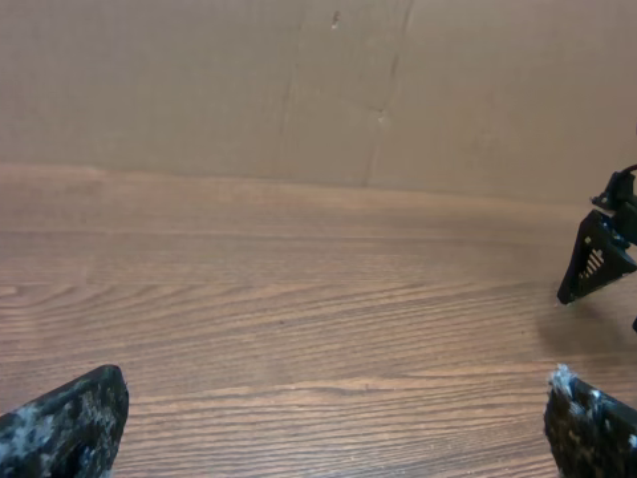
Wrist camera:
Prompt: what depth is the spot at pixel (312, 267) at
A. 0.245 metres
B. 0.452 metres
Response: B. 0.452 metres

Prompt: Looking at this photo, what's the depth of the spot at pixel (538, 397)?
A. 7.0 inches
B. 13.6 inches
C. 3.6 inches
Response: B. 13.6 inches

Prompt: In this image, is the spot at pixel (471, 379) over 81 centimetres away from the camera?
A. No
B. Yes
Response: A. No

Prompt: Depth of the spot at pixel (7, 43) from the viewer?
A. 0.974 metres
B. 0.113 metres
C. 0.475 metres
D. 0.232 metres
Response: C. 0.475 metres

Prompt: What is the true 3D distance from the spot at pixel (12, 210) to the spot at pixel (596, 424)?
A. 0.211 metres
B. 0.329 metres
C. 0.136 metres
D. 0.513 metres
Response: D. 0.513 metres

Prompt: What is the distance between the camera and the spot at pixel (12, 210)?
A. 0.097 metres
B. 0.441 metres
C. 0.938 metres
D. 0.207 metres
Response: B. 0.441 metres

